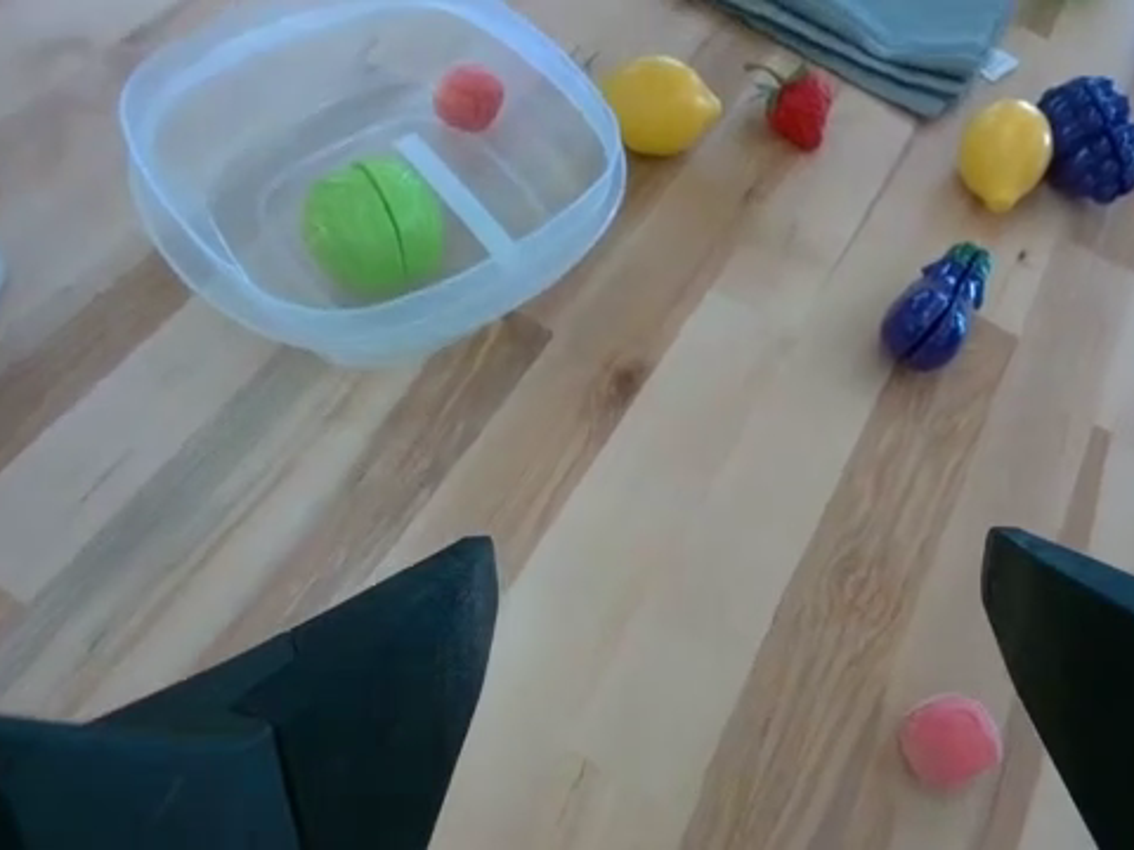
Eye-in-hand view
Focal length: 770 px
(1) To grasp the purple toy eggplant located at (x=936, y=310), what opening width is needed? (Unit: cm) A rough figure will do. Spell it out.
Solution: Three centimetres
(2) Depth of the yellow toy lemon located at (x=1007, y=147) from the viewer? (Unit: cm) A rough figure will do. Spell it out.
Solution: Thirty-six centimetres
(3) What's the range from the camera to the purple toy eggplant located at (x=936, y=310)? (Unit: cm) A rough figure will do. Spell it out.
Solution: Thirty-two centimetres
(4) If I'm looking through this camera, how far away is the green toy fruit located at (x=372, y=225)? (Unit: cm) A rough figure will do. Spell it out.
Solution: Twenty-eight centimetres
